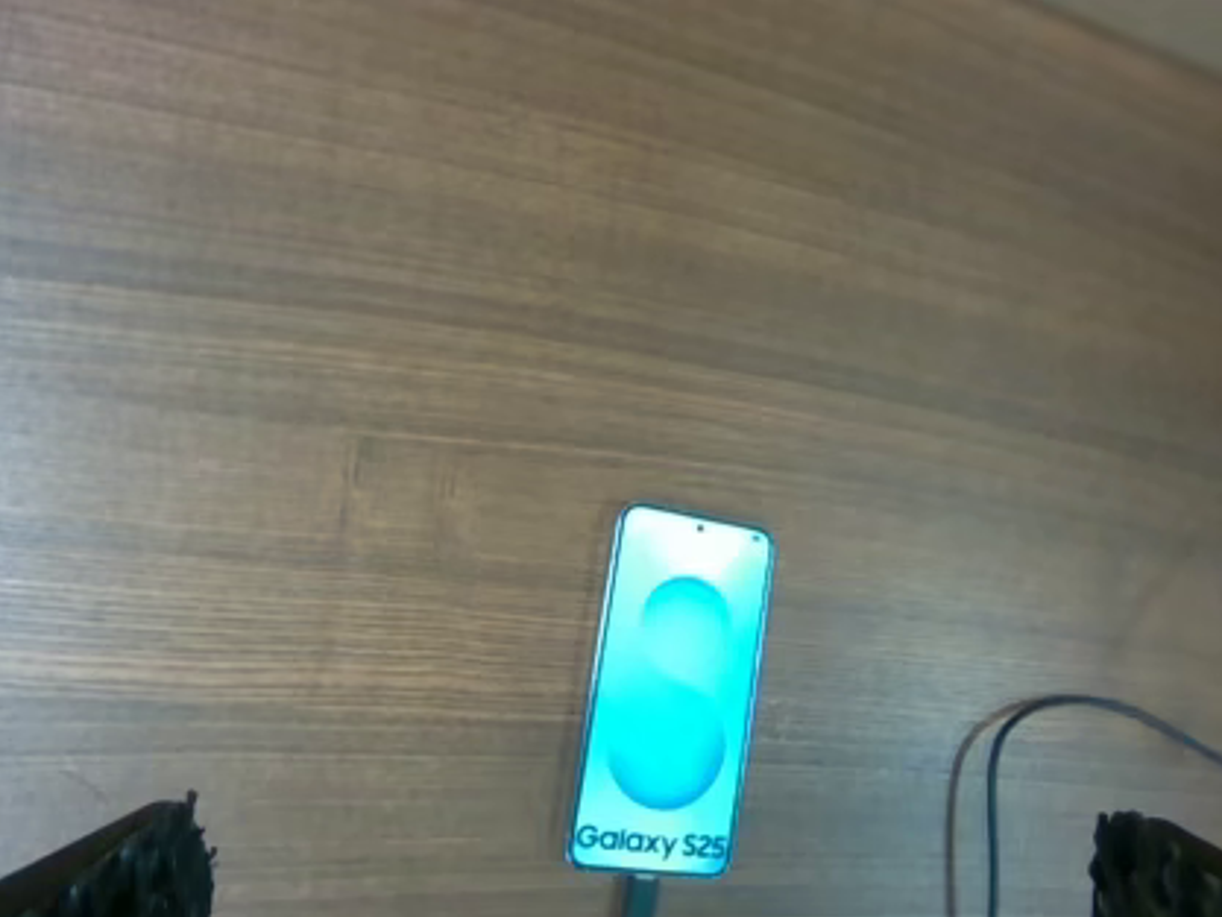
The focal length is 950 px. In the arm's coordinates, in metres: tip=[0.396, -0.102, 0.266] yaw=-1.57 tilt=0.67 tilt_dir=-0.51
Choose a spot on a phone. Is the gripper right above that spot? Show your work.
Phone: pixel (690, 563)
Spot straight below the gripper: (395, 695)
Gap right in the image ~ 0.116 m
Gap up in the image ~ 0.053 m
Image right, in the arm's axes = (cos(yaw), sin(yaw)) = (cos(-1.57), sin(-1.57)) = (0.001, -1.000)
Image up, in the arm's axes = (-sin(yaw), cos(yaw)) = (1.000, 0.001)
Move = gap right * image right + gap up * image up = 0.116 * (0.001, -1.000) + 0.053 * (1.000, 0.001) = (0.053, -0.116) m
Target = tip + move = (0.396, -0.102) + (0.053, -0.116) = (0.449, -0.218) m
Length of the move = sqrt(0.053**2 + (-0.116)**2) = 0.128 m
Lined up (within 0.02 m)? 0.128 >= 0.02, so no
